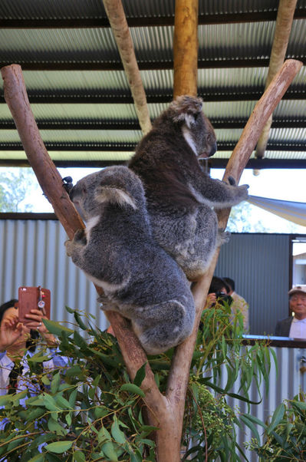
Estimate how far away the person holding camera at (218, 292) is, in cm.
408.2
